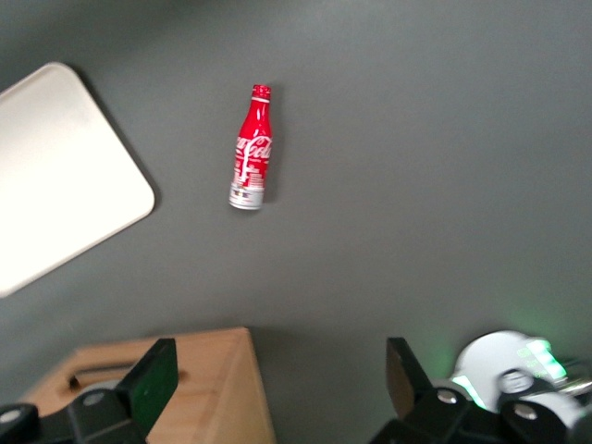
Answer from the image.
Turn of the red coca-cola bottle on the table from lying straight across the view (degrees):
80 deg
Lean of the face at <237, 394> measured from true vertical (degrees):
2 deg
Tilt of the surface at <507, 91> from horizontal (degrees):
0 deg
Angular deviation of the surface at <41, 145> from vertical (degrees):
89 deg
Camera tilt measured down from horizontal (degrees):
75 deg
